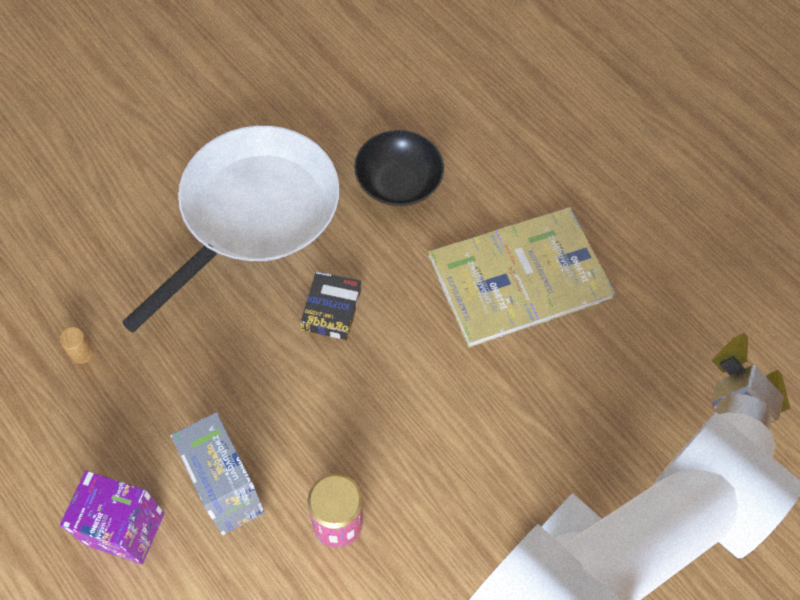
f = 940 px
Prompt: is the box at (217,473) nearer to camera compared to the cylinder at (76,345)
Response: Yes

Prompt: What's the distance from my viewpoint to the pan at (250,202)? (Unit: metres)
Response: 1.44 m.

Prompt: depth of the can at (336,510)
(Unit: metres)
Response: Roughly 1.12 m from the viewpoint.

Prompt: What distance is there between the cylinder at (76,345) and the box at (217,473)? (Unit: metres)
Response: 0.32 m or so.

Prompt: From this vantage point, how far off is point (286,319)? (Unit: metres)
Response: That's 1.36 m.

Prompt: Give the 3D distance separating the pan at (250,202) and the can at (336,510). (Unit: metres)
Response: Straight line: 0.54 m.

